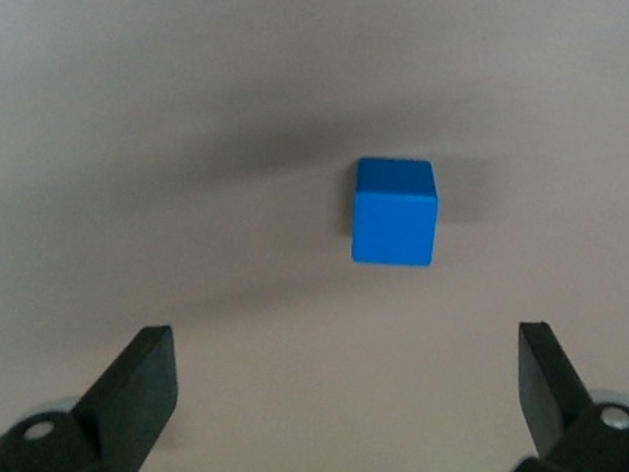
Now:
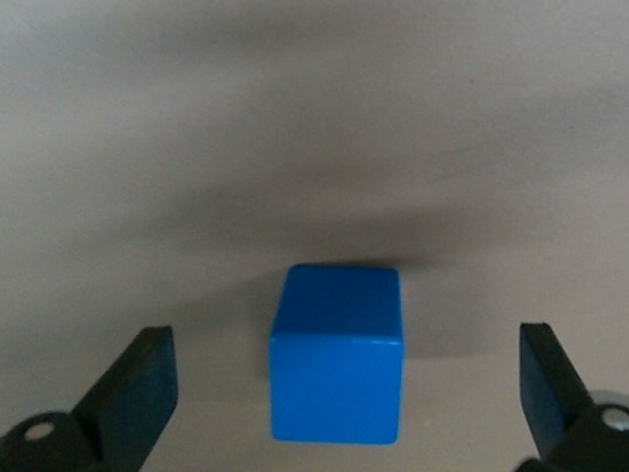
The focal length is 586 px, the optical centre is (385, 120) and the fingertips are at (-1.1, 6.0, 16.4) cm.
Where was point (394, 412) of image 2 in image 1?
[430, 243]
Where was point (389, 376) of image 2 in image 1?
[427, 220]
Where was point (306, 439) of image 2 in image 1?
[374, 259]
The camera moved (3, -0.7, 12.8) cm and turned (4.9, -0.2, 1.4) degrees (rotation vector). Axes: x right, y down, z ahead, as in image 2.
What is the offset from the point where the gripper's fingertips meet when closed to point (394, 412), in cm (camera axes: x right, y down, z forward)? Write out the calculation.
Same point in image 1: (430, 243)
Lens distortion: small
With the camera's turn undone = (430, 243) rotated by (-4.9, 0.2, -1.4) degrees = (437, 295)
Parallax in y = 295 − 412 = -117 px
Pixels from centre = 295 − 120 = 175 px
Depth = (focal length × move down − pixels from centre × move ahead) / parallax = (586 × (-0.7) − 175 × 12.8) / (-117) = (-410.2 − 2240) / (-117) = -2650.2 / (-117) = 22.7 cm
Right of the camera = (x − centre x) × depth / focal length = (394 − 385) × 22.7 / 586 = 0.3 cm
Down from the camera = (y − centre y) × depth / focal length = (412 − 120) × 22.7 / 586 = 11.3 cm
Offset = (right, down, depth) − fingertips = (0.3, 11.3, 22.7) − (-1.1, 6.0, 16.4) = (1.4, 5.3, 6.3) cm
Between the fingers? no
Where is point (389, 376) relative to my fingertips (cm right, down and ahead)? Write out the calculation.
Same point in image 1: (427, 220)
Lens distortion: small
With the camera's turn undone = (427, 220) rotated by (-4.9, 0.2, -1.4) degrees = (433, 271)
Parallax in y = 271 − 376 = -105 px
Pixels from centre = 271 − 120 = 151 px
Depth = (focal length × move down − pixels from centre × move ahead) / parallax = (586 × (-0.7) − 151 × 12.8) / (-105) = (-410.2 − 1932.8) / (-105) = -2343 / (-105) = 22.3 cm
Right of the camera = (x − centre x) × depth / focal length = (389 − 385) × 22.3 / 586 = 0.2 cm
Down from the camera = (y − centre y) × depth / focal length = (376 − 120) × 22.3 / 586 = 9.7 cm
Offset = (right, down, depth) − fingertips = (0.2, 9.7, 22.3) − (-1.1, 6.0, 16.4) = (1.3, 3.7, 5.9) cm
Between the fingers? no
